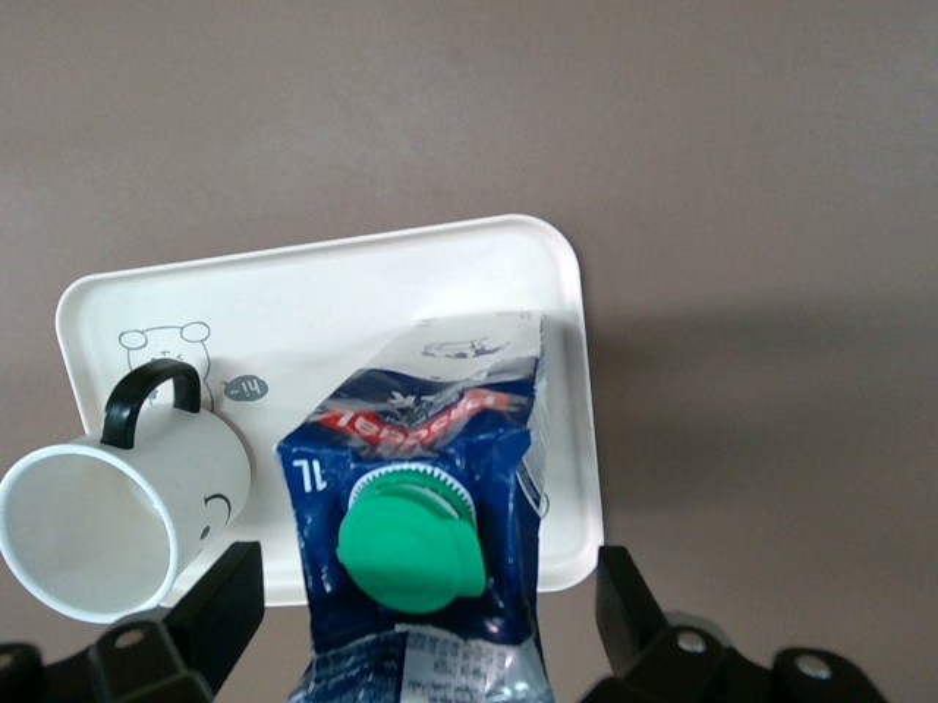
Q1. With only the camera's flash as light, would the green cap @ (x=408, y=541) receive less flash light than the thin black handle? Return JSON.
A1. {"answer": "no"}

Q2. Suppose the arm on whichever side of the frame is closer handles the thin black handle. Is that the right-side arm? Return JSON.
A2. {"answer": "no"}

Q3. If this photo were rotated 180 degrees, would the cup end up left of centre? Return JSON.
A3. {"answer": "no"}

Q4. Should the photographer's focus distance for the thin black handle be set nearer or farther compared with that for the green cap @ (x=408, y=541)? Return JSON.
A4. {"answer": "farther"}

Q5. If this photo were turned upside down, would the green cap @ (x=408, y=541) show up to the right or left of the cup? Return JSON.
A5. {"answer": "left"}

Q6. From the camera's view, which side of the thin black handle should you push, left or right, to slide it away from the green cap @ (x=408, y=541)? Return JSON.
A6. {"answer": "right"}

